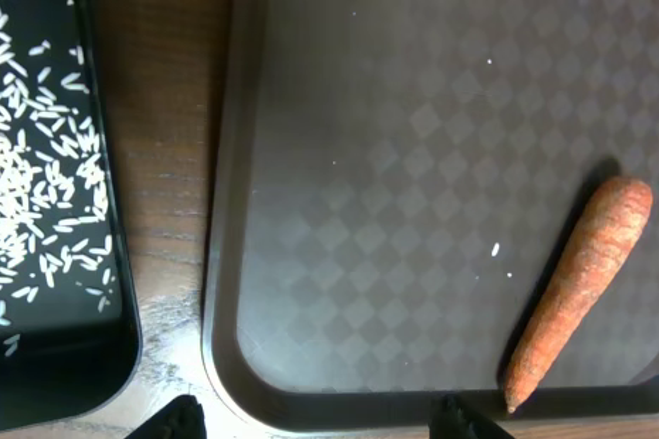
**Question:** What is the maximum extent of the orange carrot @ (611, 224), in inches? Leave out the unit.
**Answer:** 5.1

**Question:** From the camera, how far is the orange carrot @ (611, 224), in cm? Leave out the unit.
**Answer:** 21.2

